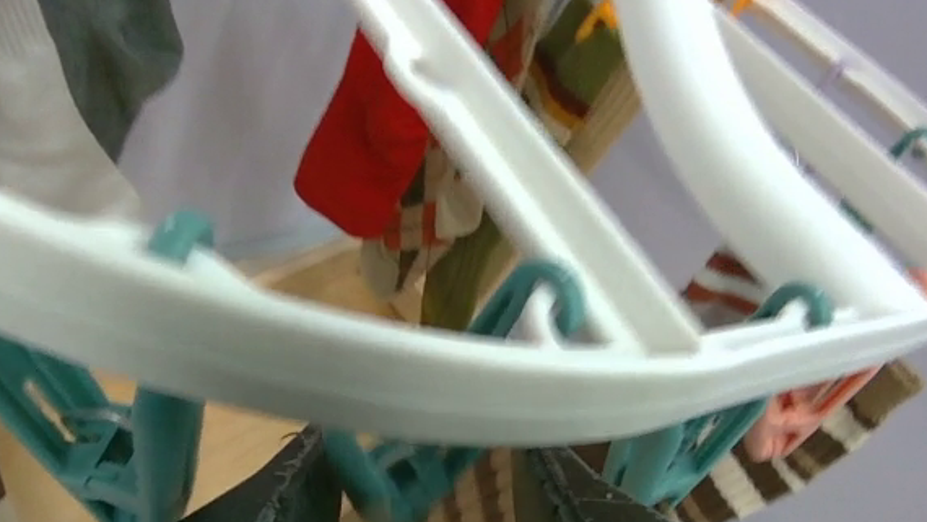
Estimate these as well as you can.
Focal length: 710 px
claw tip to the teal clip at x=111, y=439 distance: 2.5 in.
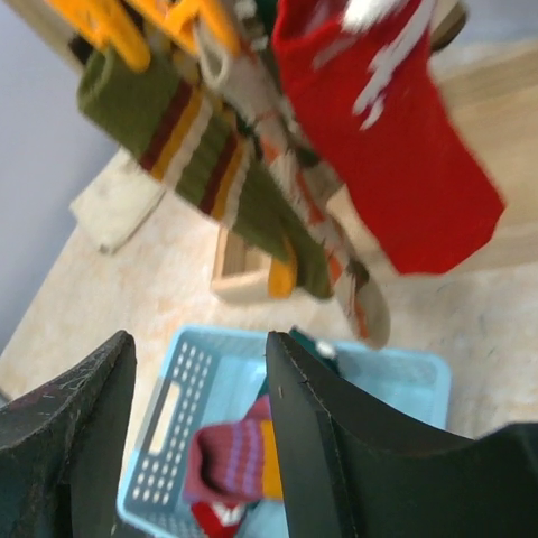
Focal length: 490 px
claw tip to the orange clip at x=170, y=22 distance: 4.6 in.
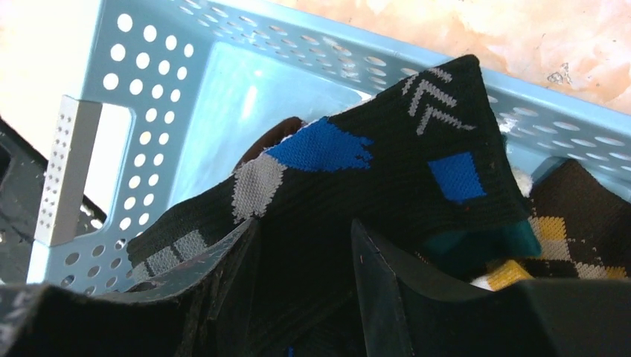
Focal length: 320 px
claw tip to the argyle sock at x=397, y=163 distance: 2.0 in.
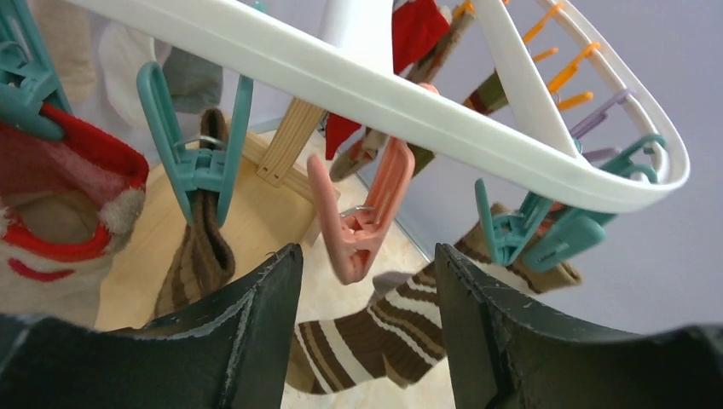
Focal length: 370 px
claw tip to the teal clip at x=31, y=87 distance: 4.9 in.
